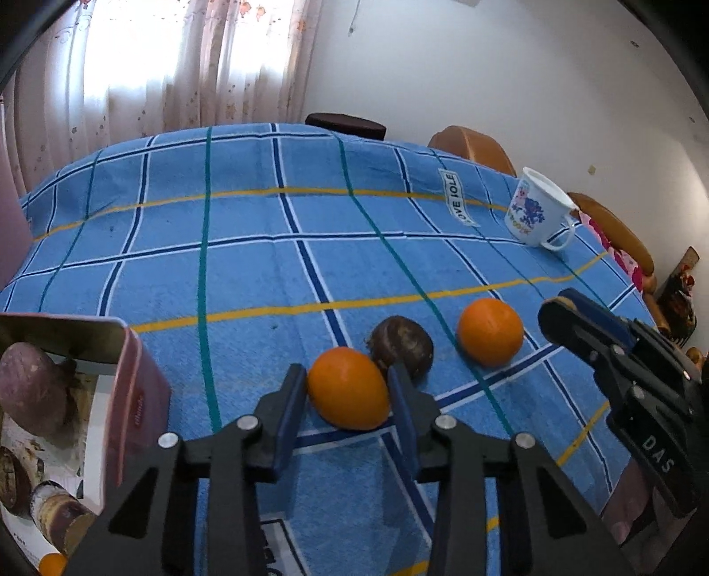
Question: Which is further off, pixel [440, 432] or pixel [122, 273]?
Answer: pixel [122, 273]

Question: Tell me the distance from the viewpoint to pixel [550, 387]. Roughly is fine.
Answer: 0.16 meters

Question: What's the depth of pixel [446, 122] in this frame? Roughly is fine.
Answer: 1.83 meters

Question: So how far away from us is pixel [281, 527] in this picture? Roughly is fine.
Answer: 0.08 meters

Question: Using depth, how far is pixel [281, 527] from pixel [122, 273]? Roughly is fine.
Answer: 0.20 meters

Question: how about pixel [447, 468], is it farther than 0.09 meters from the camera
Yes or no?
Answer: no

